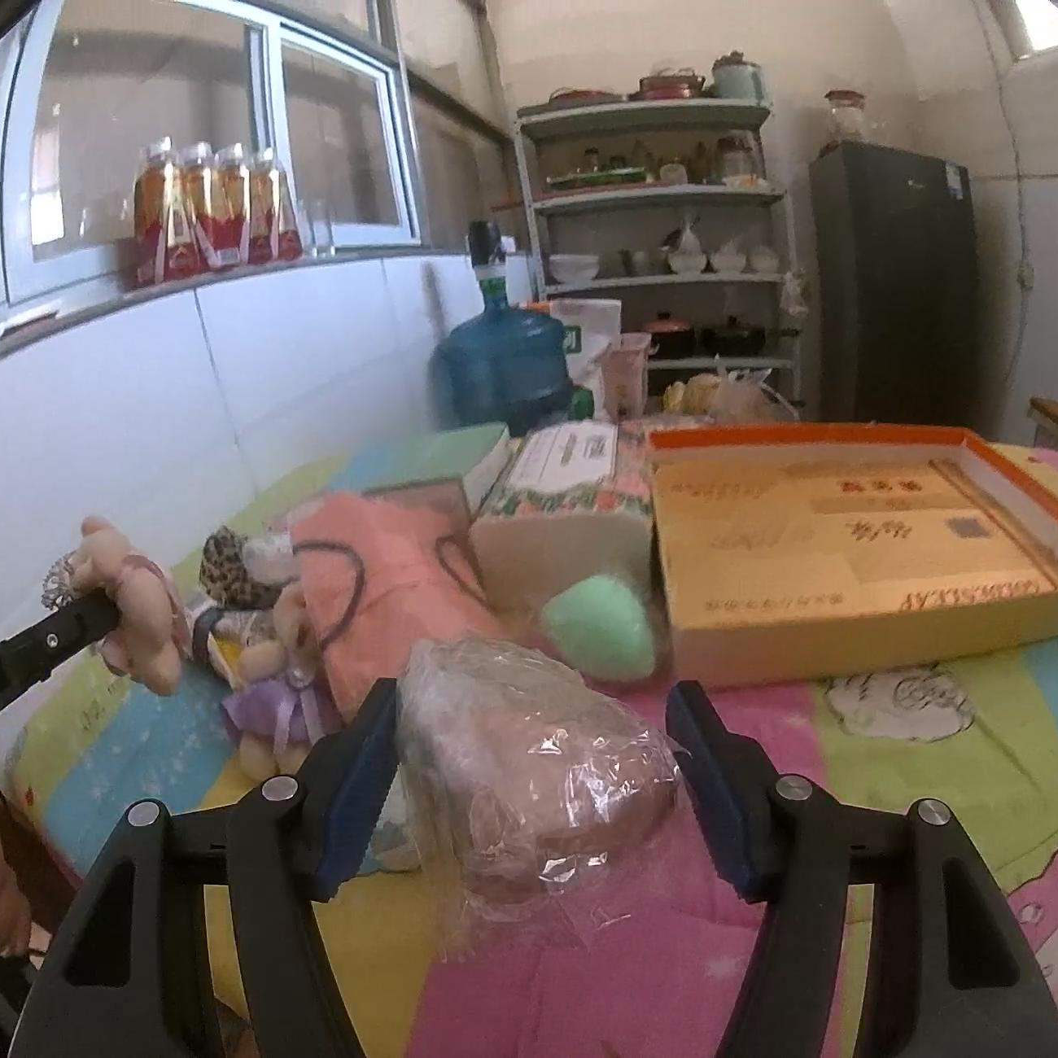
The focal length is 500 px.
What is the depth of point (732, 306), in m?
1.846
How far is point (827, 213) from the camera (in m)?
1.376
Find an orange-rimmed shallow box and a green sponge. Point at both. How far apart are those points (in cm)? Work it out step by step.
Orange-rimmed shallow box: pixel (817, 548), depth ≈ 25.7 cm
Green sponge: pixel (600, 630), depth ≈ 19.4 cm
Gap across the image ≈ 13.9 cm
Depth gap = 25.7 − 19.4 = 6.3 cm
Straight-line distance = √(gap across the image² + depth gap²) = √(13.9² + 6.3²) = 15.3 cm
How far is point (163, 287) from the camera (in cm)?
35.0
